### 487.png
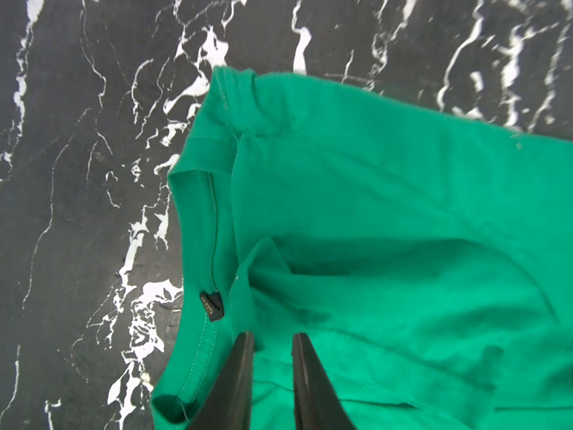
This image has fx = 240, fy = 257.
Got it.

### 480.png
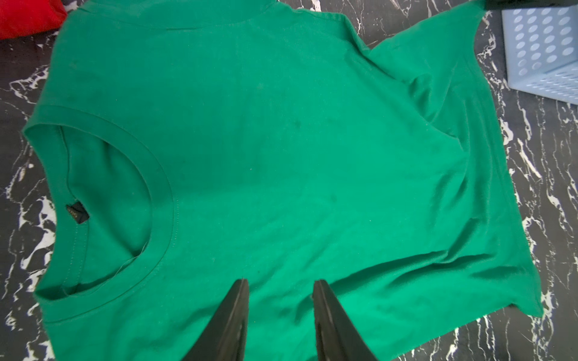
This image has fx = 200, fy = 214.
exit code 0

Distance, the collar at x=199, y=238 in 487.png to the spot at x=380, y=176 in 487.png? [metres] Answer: 0.112
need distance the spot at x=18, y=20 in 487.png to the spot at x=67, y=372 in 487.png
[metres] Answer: 0.218
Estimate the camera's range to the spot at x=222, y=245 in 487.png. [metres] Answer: 0.144
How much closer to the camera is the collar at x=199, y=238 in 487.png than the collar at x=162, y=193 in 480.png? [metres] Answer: 0.057
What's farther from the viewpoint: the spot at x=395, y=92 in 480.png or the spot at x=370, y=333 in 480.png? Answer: spot at x=395, y=92 in 480.png
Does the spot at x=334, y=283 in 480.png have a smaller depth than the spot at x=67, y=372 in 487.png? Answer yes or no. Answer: no
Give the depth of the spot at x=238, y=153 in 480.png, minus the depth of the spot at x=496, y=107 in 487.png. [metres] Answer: 0.076
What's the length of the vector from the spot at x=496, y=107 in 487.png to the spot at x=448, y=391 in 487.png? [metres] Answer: 0.157
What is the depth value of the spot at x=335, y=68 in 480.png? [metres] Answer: 0.264
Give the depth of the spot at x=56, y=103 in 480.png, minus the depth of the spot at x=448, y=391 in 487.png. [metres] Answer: 0.045
